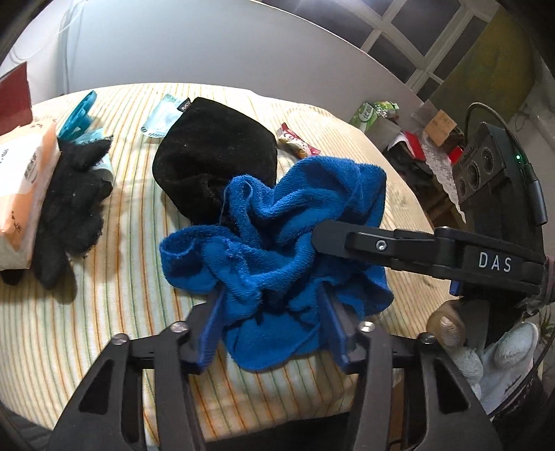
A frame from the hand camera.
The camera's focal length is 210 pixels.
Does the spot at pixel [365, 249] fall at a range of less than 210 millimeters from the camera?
Yes.
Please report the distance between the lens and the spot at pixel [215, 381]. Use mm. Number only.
114
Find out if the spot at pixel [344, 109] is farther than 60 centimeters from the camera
Yes.
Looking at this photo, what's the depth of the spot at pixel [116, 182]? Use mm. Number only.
158
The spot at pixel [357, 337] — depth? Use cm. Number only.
7.3
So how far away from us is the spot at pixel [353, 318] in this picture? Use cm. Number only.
8.4
